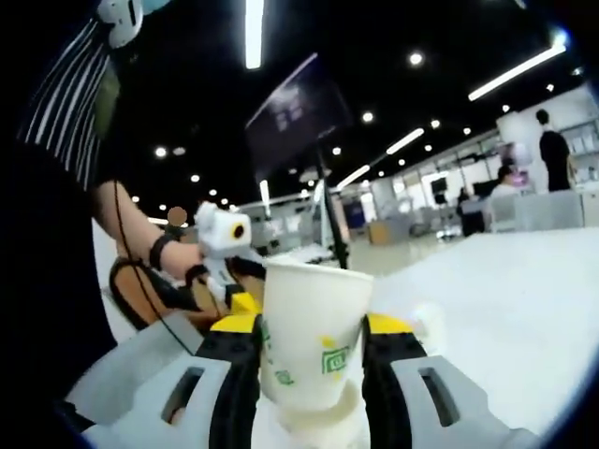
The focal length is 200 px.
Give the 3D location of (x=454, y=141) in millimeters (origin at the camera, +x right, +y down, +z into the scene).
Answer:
(3796, -2258, 3835)

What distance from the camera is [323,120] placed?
1.876ft

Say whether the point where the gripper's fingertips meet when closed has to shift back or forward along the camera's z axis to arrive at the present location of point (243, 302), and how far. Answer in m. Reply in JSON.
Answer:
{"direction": "forward", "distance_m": 0.085}

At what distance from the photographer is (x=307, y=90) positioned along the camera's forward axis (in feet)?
1.91

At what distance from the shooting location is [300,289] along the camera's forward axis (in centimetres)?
8.9

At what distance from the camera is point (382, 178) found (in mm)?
4931

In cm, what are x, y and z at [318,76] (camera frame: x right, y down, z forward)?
(2.9, -51.7, 53.3)

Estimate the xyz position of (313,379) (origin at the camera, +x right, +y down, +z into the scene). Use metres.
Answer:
(0.002, 0.084, 0.086)

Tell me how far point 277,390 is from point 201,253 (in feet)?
0.80

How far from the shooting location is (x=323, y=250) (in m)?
0.68

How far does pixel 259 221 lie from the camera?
547.3cm

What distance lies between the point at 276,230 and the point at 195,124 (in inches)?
145.82

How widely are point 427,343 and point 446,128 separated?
17.646 ft

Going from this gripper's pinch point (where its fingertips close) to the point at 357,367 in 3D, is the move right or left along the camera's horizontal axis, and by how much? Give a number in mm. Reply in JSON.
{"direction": "right", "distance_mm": 69}

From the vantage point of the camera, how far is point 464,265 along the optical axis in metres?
0.54

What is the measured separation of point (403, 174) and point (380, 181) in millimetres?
678

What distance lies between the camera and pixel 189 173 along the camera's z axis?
135.05 inches

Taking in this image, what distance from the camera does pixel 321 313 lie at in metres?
0.09

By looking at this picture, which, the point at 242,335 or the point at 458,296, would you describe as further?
the point at 458,296

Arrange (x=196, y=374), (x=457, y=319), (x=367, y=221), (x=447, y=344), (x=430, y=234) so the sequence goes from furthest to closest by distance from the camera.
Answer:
(x=367, y=221) > (x=430, y=234) > (x=457, y=319) > (x=447, y=344) > (x=196, y=374)

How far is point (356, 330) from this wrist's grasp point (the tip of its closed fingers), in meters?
0.04

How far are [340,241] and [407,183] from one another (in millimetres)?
4686

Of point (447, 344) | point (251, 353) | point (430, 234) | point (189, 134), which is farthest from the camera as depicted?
point (430, 234)

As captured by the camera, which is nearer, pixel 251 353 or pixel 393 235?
pixel 251 353

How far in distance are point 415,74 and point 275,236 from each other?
5.04 meters

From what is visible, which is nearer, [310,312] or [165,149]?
[310,312]

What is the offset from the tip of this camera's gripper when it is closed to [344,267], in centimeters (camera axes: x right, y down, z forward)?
(13.3, 10.9, 67.5)
